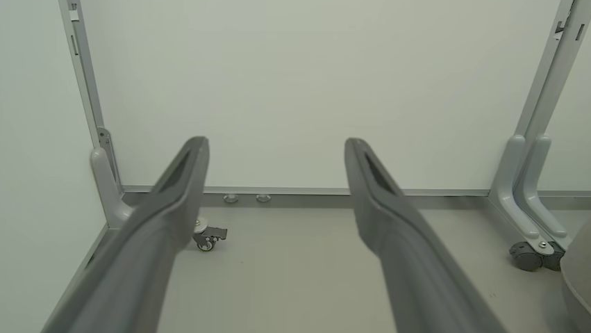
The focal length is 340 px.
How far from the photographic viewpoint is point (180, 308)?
0.652 metres

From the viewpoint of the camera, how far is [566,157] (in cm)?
87.5

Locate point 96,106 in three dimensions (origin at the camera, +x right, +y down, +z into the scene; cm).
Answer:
(-42.2, -12.5, 68.1)

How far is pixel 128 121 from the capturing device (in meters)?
0.718

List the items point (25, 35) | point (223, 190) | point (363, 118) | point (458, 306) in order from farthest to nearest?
point (223, 190), point (363, 118), point (25, 35), point (458, 306)

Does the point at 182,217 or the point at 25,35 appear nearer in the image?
the point at 182,217

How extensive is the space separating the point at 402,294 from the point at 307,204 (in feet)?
2.808

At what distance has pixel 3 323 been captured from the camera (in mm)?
415

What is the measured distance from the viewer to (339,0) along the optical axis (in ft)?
2.066

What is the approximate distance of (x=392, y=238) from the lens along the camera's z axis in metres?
0.083

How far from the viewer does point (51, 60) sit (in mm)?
469

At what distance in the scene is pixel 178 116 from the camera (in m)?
0.724

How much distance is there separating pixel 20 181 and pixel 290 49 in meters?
0.507

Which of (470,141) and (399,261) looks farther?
(470,141)

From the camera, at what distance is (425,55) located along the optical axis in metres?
0.705

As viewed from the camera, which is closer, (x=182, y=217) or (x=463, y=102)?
(x=182, y=217)

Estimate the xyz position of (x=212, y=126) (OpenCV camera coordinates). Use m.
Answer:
(-0.185, -0.088, 0.745)

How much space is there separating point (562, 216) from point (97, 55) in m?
1.184

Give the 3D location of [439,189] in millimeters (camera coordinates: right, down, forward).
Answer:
(358, 55, 892)

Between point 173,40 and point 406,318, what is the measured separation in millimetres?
679

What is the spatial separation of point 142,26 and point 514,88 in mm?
798

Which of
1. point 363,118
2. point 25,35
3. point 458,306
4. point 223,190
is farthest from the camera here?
point 223,190

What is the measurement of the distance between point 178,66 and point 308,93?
0.905 ft
